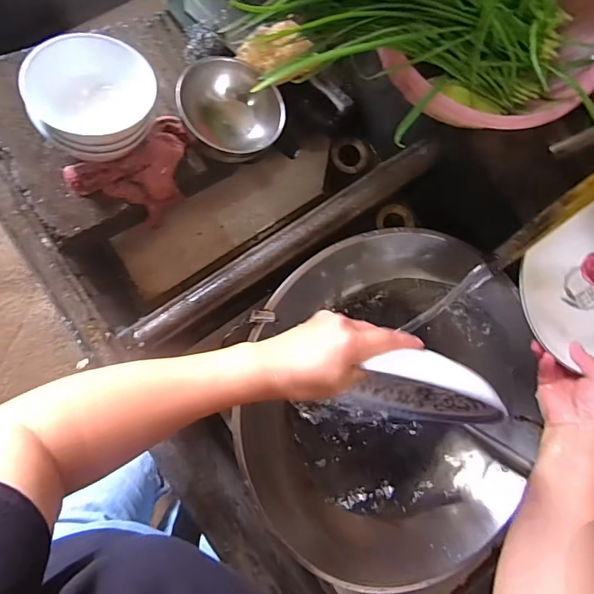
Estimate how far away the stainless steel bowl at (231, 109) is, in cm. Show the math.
Edge pixels: (177, 109), (285, 109)
Actual size ≈ 12.2 cm
Size in the image = 285 − 177 = 108 px
Focal length ≈ 420 px
Depth = focal length × actual size ÷ size in the image = 420 × 12.2 ÷ 108 = 47.4 cm
